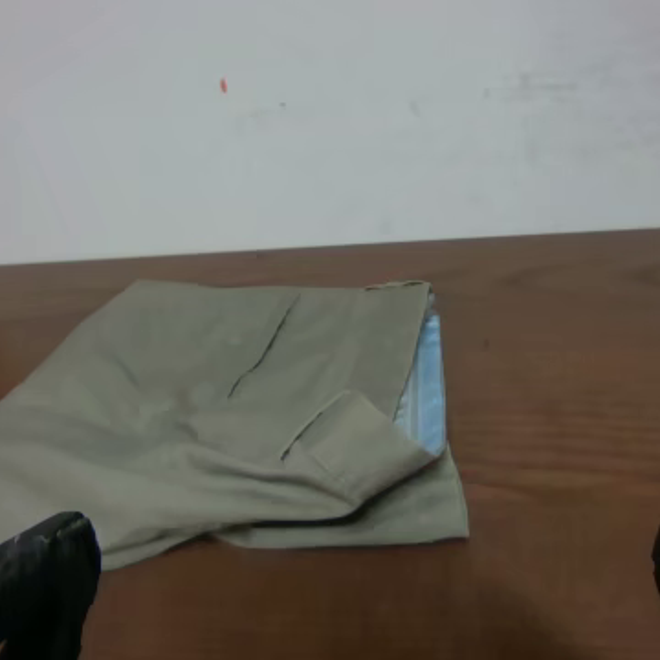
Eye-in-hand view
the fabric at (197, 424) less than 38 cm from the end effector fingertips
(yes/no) yes
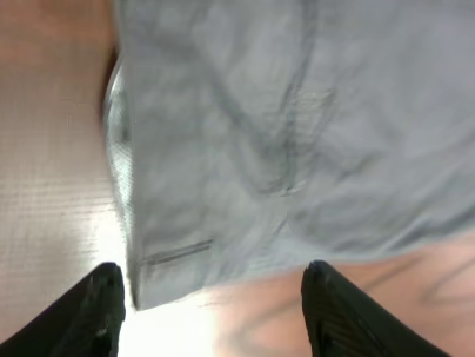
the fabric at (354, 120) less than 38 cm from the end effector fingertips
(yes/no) yes
